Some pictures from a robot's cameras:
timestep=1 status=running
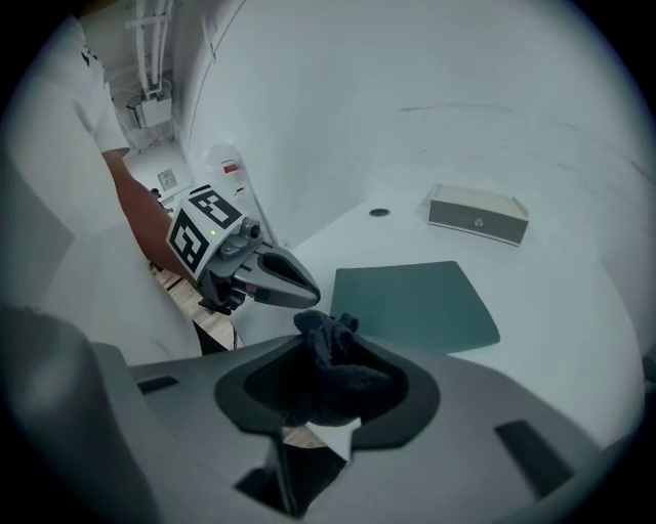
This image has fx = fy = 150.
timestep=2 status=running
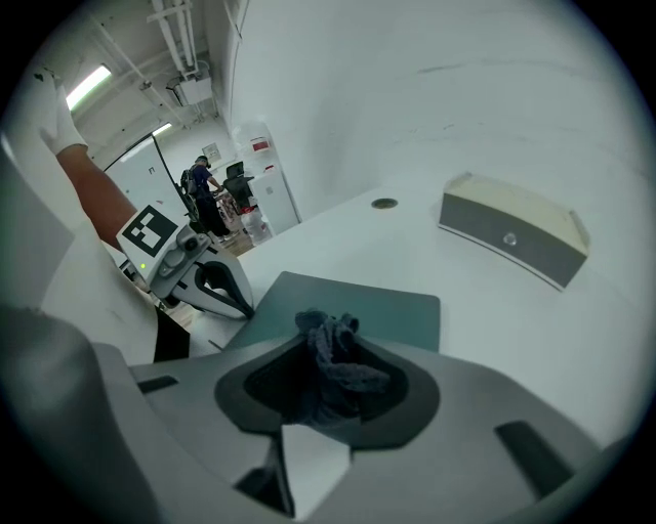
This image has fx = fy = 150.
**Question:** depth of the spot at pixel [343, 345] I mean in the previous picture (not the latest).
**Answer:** 91 mm.

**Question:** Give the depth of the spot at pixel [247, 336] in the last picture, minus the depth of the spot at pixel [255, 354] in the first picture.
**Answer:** 91 mm.

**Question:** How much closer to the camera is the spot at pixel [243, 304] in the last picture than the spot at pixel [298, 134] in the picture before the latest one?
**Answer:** 406 mm.

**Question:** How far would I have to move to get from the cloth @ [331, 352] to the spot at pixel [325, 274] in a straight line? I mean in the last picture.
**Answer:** 140 mm.

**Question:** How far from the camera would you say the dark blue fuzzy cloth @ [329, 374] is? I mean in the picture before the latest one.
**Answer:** 76 mm.

